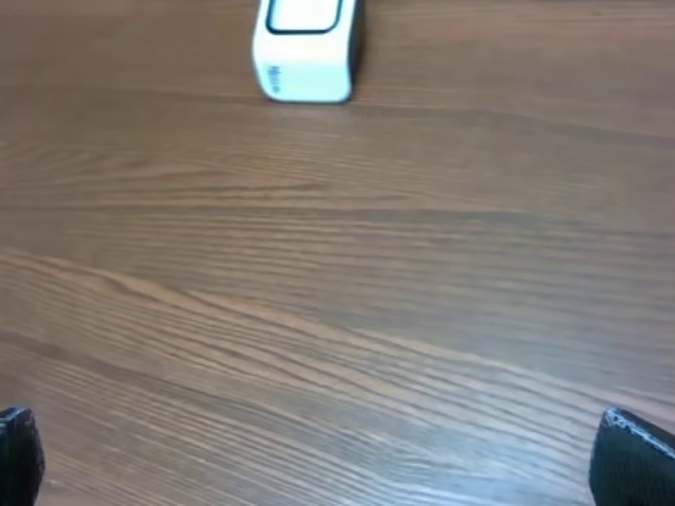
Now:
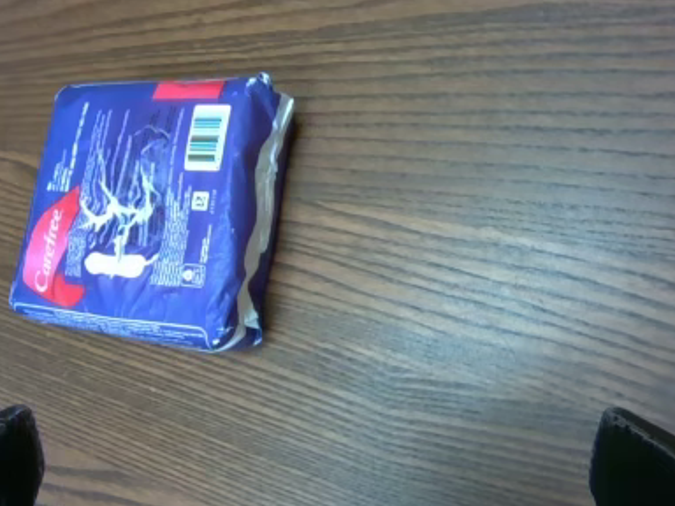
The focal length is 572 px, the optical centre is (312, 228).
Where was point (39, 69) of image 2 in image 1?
[137, 213]
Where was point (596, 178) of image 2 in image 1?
[543, 325]
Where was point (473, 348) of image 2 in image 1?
[458, 438]
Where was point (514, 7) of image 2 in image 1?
[488, 212]
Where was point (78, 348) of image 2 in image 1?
[140, 425]
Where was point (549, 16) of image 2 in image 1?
[510, 220]
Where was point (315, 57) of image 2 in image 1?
[351, 228]
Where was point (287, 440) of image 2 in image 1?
[311, 505]
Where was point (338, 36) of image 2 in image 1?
[368, 216]
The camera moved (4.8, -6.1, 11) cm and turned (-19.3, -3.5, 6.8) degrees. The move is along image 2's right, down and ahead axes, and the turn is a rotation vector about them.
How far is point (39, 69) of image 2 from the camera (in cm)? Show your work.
Same point in image 1: (137, 213)
Lens distortion: small
Corrected for the turn = (137, 213) rotated by (19.3, 3.5, -6.8) degrees = (153, 34)
Shift in x = 153 - 39 = 114 px
Pixels from centre = 153 - 312 = -159 px
Depth = (focal length · move right - pixels from centre · move ahead) / shift = (572 · 4.8 - (-159) · 11) / 114 = (2745.6 - (-1749)) / 114 = 4494.6 / 114 = 39.4 cm
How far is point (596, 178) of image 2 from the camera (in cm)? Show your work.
Same point in image 1: (543, 325)
Lens distortion: small
Corrected for the turn = (543, 325) rotated by (19.3, 3.5, -6.8) degrees = (586, 99)
Shift in y = 99 - 178 = -79 px
Pixels from centre = 99 - 228 = -129 px
Depth = (focal length · move down - pixels from centre · move ahead) / shift = (572 · (-6.1) - (-129) · 11) / (-79) = (-3489.2 - (-1419)) / (-79) = -2070.2 / (-79) = 26.2 cm
